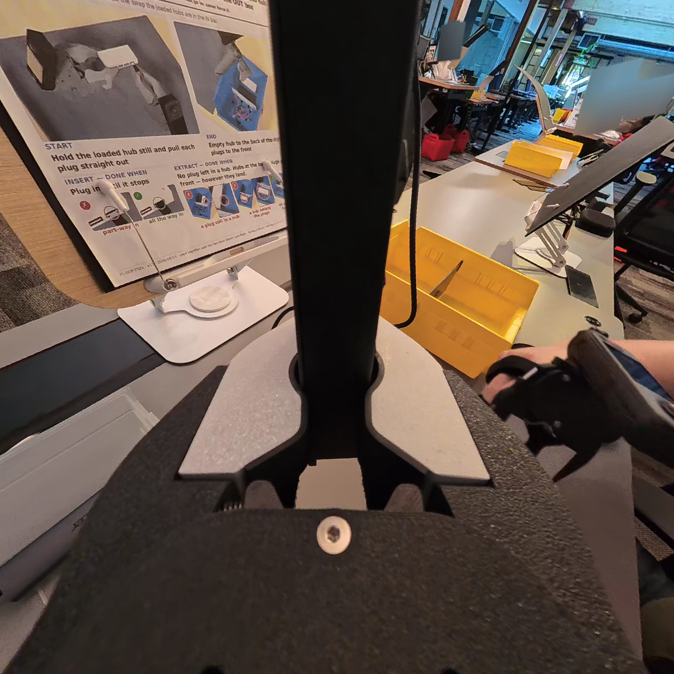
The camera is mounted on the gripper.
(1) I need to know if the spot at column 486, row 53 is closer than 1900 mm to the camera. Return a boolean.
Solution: false
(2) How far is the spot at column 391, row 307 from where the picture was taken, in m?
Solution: approx. 0.479 m
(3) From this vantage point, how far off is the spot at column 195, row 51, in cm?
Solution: approx. 26.2 cm
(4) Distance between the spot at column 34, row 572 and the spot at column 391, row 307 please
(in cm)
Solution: approx. 47.8 cm
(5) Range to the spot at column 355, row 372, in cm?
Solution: approx. 8.2 cm
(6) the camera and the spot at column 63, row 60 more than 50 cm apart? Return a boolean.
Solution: false
